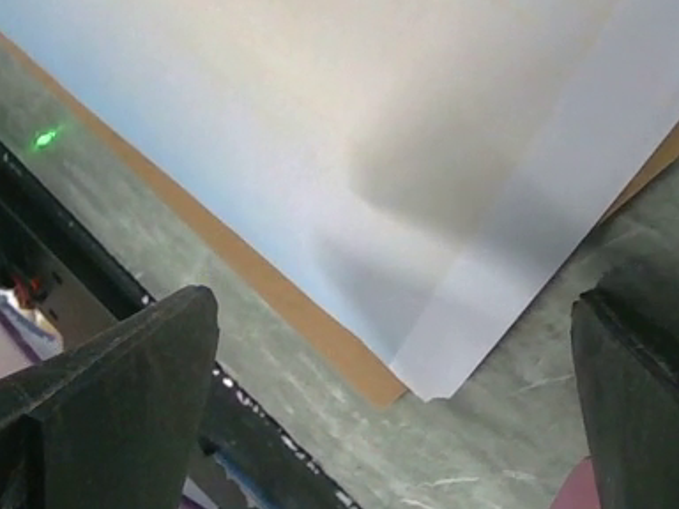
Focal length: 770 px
Prompt: whats closer to the camera the point at <487, 163> or the point at <6, 154>
Response: the point at <487, 163>

Prompt: Where along the depth axis is the point at <543, 113>, counting from the camera?
Response: 12.5 centimeters

Prompt: Work out how far the point at <94, 407> is from the camera's viewpoint.
Response: 9.8 centimeters

Prompt: What is the distance between the camera and the point at <299, 386>?
Response: 25.9 centimeters

Prompt: Determine whether the point at <522, 349> is positioned at a distance of less than 7 centimeters from the camera. Answer yes or no.
Response: no

